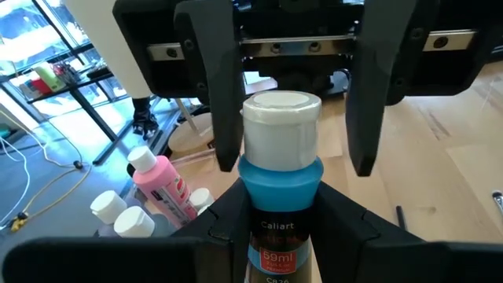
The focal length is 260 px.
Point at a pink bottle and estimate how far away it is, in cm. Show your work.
Location: (158, 180)
Endpoints: (147, 197), (177, 173)
Span in the image = sqrt((177 - 147)**2 + (197 - 173)**2) = 38 px
Physical span ~ 4.7 cm
Depth = focal length * physical span / span in the image = 260 * 4.7 / 38 = 32.2 cm
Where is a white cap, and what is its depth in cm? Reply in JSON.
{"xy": [108, 205], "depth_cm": 24.9}
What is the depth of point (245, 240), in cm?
8.1
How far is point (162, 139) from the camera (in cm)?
245.3
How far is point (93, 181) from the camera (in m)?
2.277
